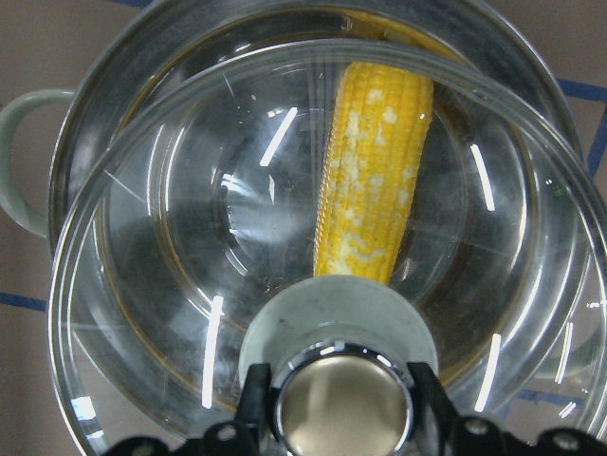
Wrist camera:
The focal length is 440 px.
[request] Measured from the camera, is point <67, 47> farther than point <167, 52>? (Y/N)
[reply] Y
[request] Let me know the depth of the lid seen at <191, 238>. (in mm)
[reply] About 276 millimetres
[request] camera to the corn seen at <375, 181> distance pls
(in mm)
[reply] About 225 millimetres
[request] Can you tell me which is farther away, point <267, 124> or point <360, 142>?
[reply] Point <267, 124>
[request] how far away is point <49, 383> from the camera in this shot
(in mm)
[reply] About 372 millimetres
